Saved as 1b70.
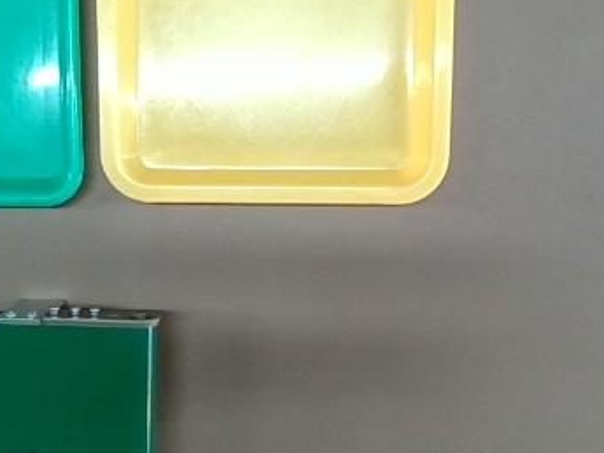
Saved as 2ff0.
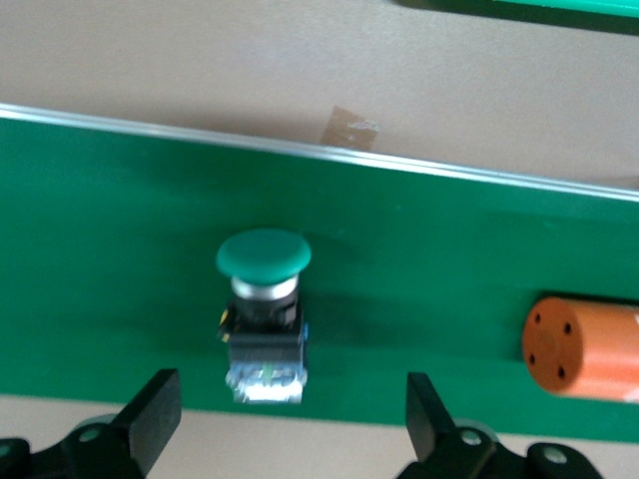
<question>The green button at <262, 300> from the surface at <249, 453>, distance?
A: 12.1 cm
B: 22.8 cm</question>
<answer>B</answer>
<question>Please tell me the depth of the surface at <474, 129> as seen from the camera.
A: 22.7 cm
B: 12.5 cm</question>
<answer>A</answer>
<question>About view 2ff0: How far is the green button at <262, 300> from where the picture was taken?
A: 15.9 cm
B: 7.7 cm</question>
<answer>A</answer>
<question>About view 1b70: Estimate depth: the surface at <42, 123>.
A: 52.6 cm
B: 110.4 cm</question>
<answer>A</answer>
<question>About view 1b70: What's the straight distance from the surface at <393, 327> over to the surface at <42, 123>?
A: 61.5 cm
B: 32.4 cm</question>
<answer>B</answer>
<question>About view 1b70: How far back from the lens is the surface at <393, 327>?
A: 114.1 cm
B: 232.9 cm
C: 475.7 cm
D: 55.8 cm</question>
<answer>D</answer>
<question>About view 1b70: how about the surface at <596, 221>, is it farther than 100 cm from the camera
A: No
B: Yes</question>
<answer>A</answer>
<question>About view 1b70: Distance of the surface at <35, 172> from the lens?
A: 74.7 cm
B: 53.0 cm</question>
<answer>B</answer>
